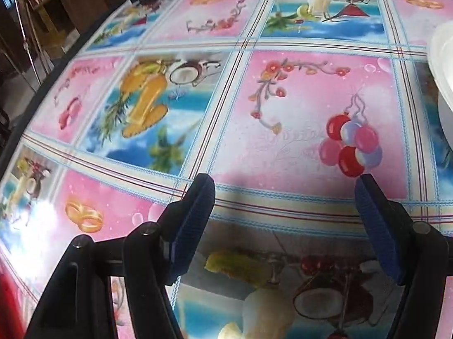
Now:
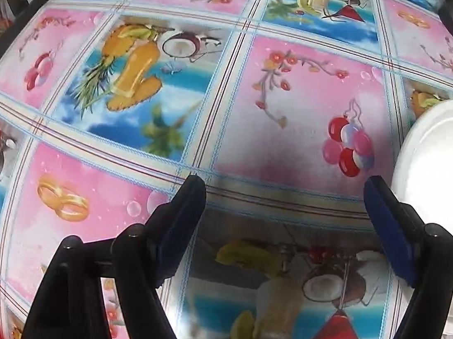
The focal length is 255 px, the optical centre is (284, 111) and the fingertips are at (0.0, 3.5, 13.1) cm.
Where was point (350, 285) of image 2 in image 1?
[353, 301]
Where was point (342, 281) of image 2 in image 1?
[342, 297]
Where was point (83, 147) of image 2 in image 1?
[102, 170]
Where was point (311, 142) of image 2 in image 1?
[307, 144]
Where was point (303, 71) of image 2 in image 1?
[300, 76]
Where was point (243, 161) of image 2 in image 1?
[237, 170]
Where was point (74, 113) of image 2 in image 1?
[96, 143]
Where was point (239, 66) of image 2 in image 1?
[236, 82]
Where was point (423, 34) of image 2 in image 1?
[436, 15]
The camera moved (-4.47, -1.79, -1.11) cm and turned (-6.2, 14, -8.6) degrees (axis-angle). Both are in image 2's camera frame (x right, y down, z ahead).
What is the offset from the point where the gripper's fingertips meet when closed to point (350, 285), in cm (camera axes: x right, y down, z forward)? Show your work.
Match in image 1: (353, 301)
Lens distortion: noticeable, but triangulation still works here
With the camera's turn undone = (353, 301) rotated by (6.2, -14, 8.6) degrees = (262, 261)
Disparity in x = 262 - 350 = -88 px
Pixels from centre = 262 - 284 = -22 px
Depth = (focal length · move right - pixels from centre · move ahead) / disparity = (255 · (-4.47) - (-22) · (-1.11)) / (-88) = (-1139.85 - 24.42) / (-88) = -1164.27 / (-88) = 13.2 cm
Right of the camera ≈ 4.3 cm
Down from the camera ≈ 11.2 cm
Offset = (right, down, depth) - fingertips = (4.3, 11.2, 13.2) - (0.0, 3.5, 13.1) = (4.3, 7.7, 0.1) cm
Between the fingers? no
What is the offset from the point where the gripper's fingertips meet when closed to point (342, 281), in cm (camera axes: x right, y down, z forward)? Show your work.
Match in image 1: (342, 297)
Lens distortion: noticeable, but triangulation still works here
With the camera's turn undone = (342, 297) rotated by (6.2, -14, 8.6) degrees = (253, 257)
Disparity in x = 253 - 342 = -89 px
Pixels from centre = 253 - 284 = -31 px
Depth = (focal length · move right - pixels from centre · move ahead) / disparity = (255 · (-4.47) - (-31) · (-1.11)) / (-89) = (-1139.85 - 34.41) / (-89) = -1174.26 / (-89) = 13.2 cm
Right of the camera ≈ 3.7 cm
Down from the camera ≈ 10.8 cm
Offset = (right, down, depth) - fingertips = (3.7, 10.8, 13.2) - (0.0, 3.5, 13.1) = (3.7, 7.3, 0.1) cm
Between the fingers? no
